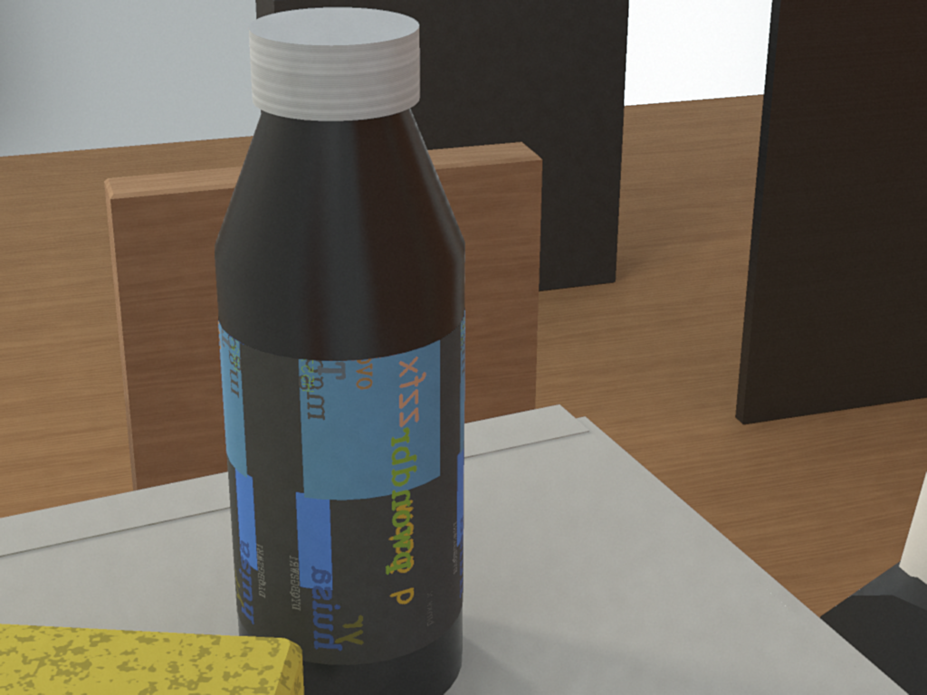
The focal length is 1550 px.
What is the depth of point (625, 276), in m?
3.813
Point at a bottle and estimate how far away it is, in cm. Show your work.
Pixel: (344, 361)
Endpoints: (220, 351), (464, 351)
Size in the image = 464 - 220 = 244 px
Actual size ~ 4.6 cm
Depth = focal length * actual size / size in the image = 1550 * 4.6 / 244 = 29.2 cm
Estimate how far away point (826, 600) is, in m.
2.518
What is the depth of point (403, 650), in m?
0.303
